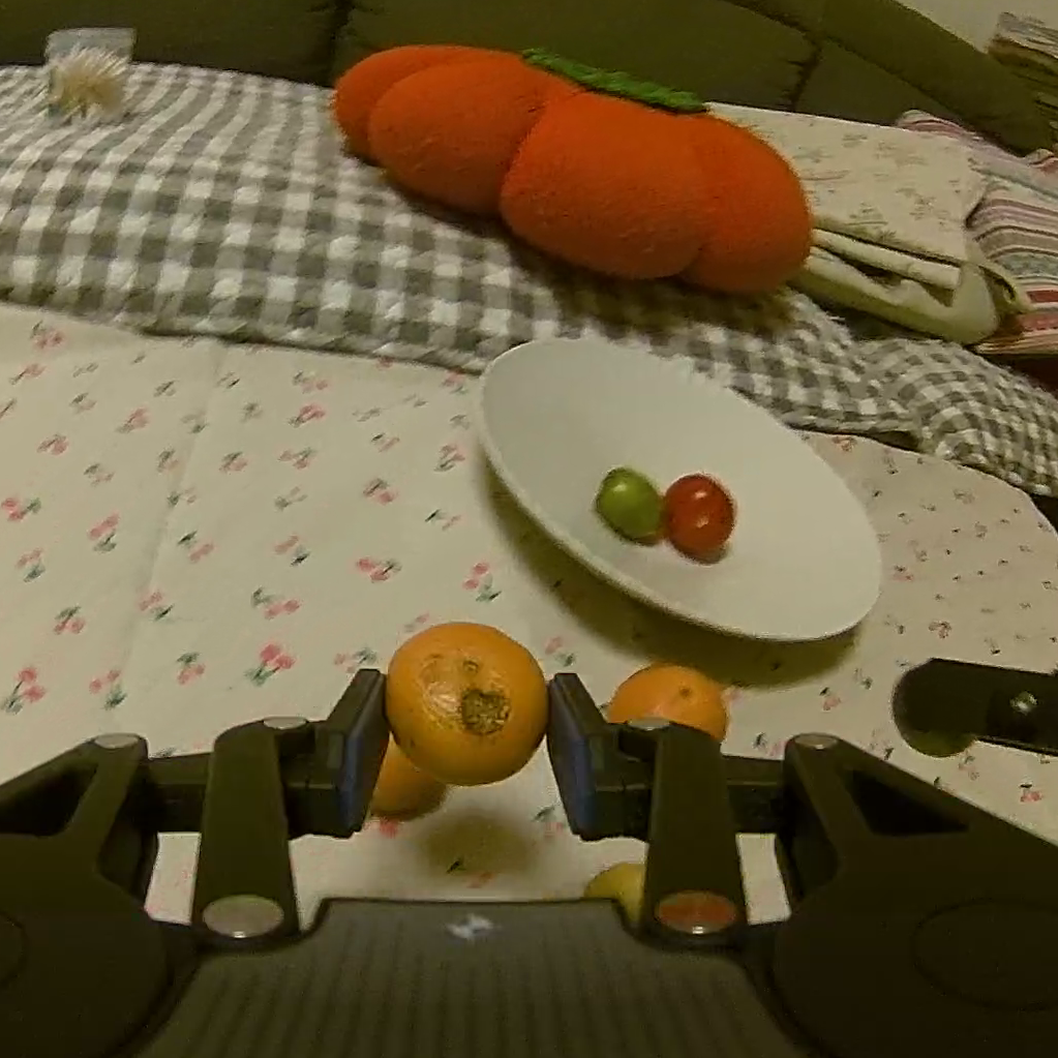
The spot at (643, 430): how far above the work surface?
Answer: about 0.6 inches
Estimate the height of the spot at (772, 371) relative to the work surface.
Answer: about 1.2 inches
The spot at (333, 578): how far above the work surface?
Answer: about 0.0 inches
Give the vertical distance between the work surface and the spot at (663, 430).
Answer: about 0.7 inches
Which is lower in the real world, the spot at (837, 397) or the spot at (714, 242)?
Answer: the spot at (837, 397)
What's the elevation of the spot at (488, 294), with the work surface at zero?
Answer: about 1.6 inches
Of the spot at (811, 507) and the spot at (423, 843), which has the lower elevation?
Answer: the spot at (423, 843)
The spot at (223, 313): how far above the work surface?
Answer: about 0.7 inches
